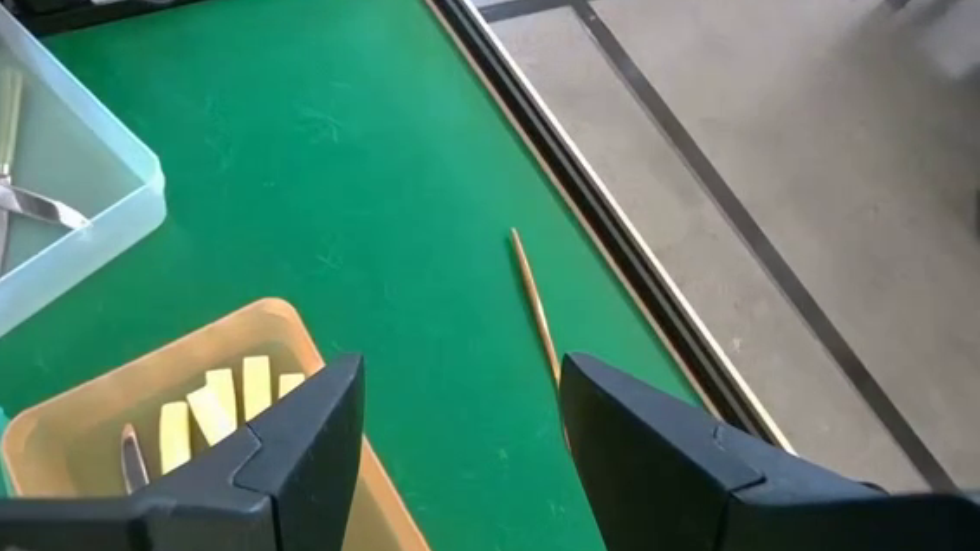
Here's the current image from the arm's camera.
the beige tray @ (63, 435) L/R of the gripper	left
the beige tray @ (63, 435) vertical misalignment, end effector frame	down: 6.6 in
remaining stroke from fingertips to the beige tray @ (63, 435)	8.6 in
